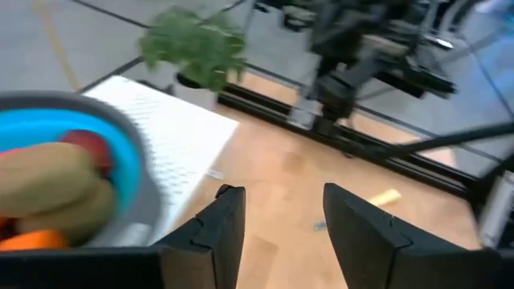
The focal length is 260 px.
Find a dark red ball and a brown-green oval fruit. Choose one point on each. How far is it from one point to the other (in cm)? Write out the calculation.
Dark red ball: pixel (83, 137), depth ≈ 23.3 cm
Brown-green oval fruit: pixel (46, 169), depth ≈ 17.8 cm
Gap across the image ≈ 2.7 cm
Depth gap = 23.3 − 17.8 = 5.5 cm
Total distance = √(gap across the image² + depth gap²) = √(2.7² + 5.5²) = 6.1 cm
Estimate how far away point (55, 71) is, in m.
1.911
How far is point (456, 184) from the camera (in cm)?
58.7
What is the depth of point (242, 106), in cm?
63.6
